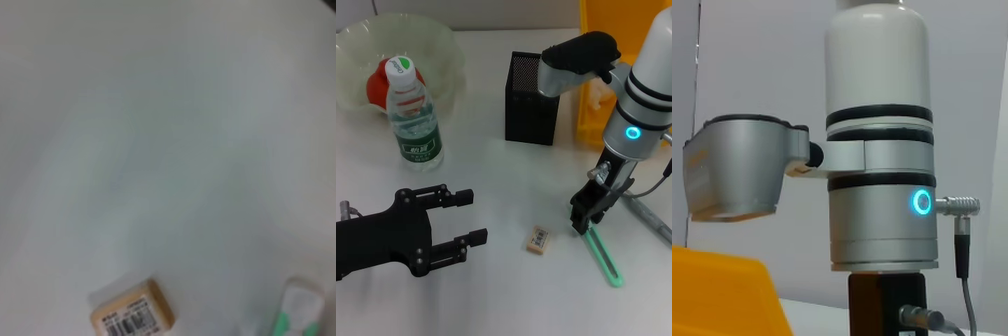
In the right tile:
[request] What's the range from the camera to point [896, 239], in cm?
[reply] Close to 39.0 centimetres.
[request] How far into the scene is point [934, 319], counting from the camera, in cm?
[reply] Estimated at 37.1 centimetres.
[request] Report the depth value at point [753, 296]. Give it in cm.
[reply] The camera is 48.9 centimetres from point [753, 296].
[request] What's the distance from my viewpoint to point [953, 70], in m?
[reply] Roughly 0.835 metres from the viewpoint.
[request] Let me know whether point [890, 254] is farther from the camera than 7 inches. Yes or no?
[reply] yes
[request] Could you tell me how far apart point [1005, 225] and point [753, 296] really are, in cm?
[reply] I'd say 227.4 centimetres.
